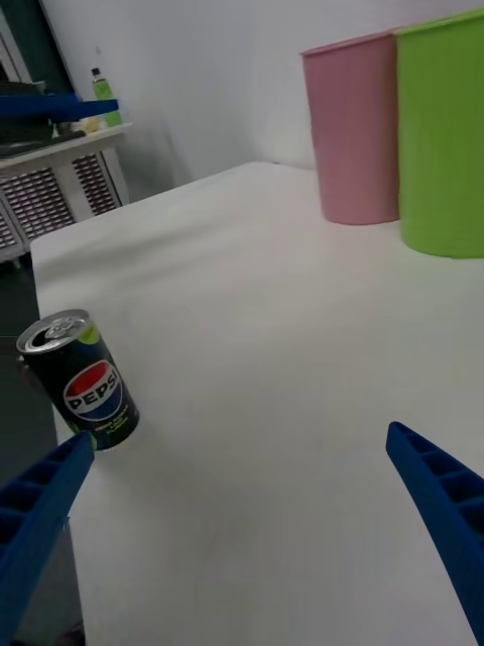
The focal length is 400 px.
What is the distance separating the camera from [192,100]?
4.150 feet

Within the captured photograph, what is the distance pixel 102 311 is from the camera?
20.25 inches

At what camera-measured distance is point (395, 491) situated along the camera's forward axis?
0.769ft

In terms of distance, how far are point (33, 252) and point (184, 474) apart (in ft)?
2.27

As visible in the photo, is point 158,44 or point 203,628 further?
point 158,44

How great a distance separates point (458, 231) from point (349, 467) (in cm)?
30.3

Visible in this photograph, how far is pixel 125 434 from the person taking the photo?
31.3 centimetres

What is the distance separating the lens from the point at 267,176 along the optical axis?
900 millimetres

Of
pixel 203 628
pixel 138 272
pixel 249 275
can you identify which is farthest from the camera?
pixel 138 272

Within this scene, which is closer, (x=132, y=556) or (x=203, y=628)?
(x=203, y=628)

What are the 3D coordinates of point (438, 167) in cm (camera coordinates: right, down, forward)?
(20.3, -16.2, 39.9)

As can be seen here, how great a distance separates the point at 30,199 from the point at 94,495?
343.1 cm

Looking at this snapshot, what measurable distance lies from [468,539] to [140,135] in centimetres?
223.4

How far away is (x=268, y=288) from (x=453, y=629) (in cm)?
35.2

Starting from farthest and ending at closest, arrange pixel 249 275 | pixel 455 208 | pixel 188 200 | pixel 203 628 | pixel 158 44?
pixel 158 44, pixel 188 200, pixel 249 275, pixel 455 208, pixel 203 628

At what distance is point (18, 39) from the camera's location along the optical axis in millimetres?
2580

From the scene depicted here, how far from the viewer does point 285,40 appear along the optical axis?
763 millimetres

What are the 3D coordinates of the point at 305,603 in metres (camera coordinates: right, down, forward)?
(0.034, 0.139, 0.197)

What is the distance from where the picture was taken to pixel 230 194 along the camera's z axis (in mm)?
838

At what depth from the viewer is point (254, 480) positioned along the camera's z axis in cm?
26.1

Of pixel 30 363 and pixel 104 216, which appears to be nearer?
pixel 30 363

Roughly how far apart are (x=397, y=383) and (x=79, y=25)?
2.60 meters

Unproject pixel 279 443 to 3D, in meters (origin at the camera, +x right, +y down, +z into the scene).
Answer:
(0.030, 0.083, 0.282)
